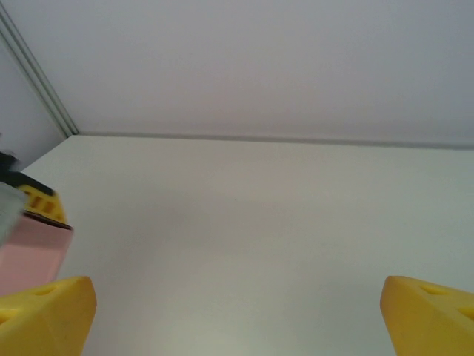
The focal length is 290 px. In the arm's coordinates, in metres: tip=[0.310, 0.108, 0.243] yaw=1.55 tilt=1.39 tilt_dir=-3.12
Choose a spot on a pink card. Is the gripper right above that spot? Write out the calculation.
Pink card: pixel (29, 252)
Going straight down, the gripper lands: below the picture
Offset right in the picture ≈ -0.182 m
Offset up in the picture ≈ 0.091 m
Picture right, in the arm's axes = (cos(yaw), sin(yaw)) = (cos(1.55), sin(1.55)) = (0.021, 1.000)
Picture up, in the arm's axes = (-sin(yaw), cos(yaw)) = (-1.000, 0.021)
Move = offset right · picture right + offset up · picture up = -0.182 · (0.021, 1.000) + 0.091 · (-1.000, 0.021) = (-0.095, -0.180) m
Goal = tip + move = (0.310, 0.108) + (-0.095, -0.180) = (0.215, -0.072) m
Distance to move = √((-0.095)² + (-0.180)²) = 0.204 m
Lined up (within 0.02 m)? 0.204 ≥ 0.02, so no
